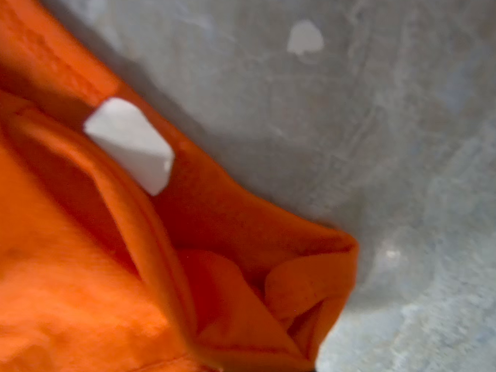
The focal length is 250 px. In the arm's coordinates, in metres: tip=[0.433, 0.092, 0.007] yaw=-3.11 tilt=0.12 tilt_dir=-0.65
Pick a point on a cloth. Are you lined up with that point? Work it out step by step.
Cloth: pixel (84, 292)
Where the gripper would land: (265, 315)
Error right in the image ≈ -0.058 m
Error up in the image ≈ 0.022 m
Image right, in the arm's axes = (cos(yaw), sin(yaw)) = (cos(-3.11), sin(-3.11)) = (-1.000, -0.032)
Image up, in the arm's axes = (-sin(yaw), cos(yaw)) = (0.032, -1.000)
Move = error right × image right + error up × image up = -0.058 × (-1.000, -0.032) + 0.022 × (0.032, -1.000) = (0.059, -0.020) m
New position = tip + move = (0.433, 0.092) + (0.059, -0.020) = (0.492, 0.072) m
Length of the move = √(0.059² + (-0.020)²) = 0.062 m
Lined up (within 0.02 m)? 0.062 ≥ 0.02, so no
